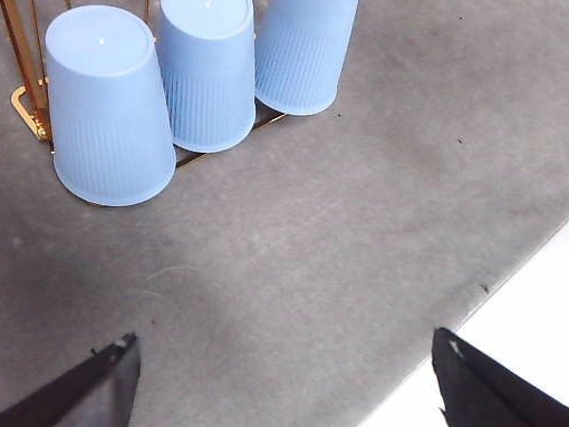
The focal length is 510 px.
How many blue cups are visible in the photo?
Three blue cups
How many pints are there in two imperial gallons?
There are 16 imperial pints in two imperial gallons.
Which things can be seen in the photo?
Cups, a wire rack, a grey surface and dark gripper fingers
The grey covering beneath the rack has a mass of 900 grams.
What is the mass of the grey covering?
The mass of the grey covering is 900 grams.
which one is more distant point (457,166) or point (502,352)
Point (457,166)
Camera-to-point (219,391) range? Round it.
~14 inches
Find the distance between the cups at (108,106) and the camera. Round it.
~11 inches
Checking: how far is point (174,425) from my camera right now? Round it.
~13 inches
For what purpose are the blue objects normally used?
Holding beverages for drinking
